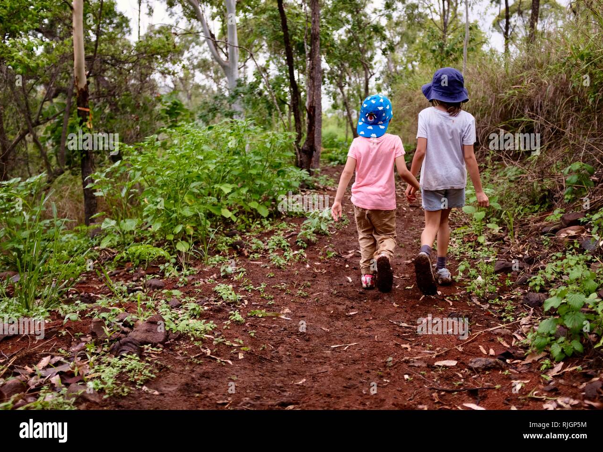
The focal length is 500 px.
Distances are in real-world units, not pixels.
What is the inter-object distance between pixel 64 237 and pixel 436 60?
8.89 m

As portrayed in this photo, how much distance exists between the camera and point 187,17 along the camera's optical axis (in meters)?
15.3

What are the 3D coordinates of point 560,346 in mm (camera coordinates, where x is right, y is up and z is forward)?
(1567, -732, 3006)

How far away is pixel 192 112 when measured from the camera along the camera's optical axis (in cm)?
1181

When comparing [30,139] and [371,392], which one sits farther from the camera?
[30,139]

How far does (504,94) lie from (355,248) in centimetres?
358

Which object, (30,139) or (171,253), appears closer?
(171,253)

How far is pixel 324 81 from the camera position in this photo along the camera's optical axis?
530 inches

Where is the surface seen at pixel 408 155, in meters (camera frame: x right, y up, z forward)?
(2.11, 1.40, 9.81)

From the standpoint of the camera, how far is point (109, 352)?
3.25 metres

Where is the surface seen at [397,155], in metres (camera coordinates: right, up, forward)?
(0.83, 0.61, 4.29)

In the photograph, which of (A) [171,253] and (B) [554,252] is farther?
(A) [171,253]

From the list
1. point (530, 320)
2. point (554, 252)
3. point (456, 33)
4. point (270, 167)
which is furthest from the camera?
point (456, 33)

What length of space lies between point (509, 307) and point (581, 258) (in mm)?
694

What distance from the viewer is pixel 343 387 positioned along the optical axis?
2964 millimetres

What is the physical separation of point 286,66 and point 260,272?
720 cm

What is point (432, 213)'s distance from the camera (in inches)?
171

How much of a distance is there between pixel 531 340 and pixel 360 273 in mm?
2100

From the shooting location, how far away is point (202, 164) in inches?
221

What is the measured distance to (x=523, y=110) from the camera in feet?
23.8

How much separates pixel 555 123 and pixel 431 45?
637cm
